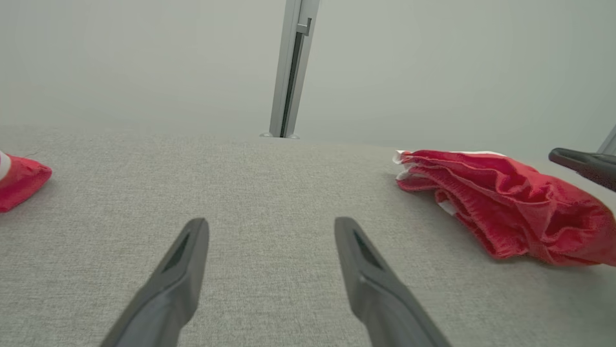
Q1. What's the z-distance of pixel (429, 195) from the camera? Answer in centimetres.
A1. 36.4 centimetres

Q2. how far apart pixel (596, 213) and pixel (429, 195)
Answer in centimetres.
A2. 14.1 centimetres

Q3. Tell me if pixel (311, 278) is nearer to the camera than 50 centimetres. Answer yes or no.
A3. yes

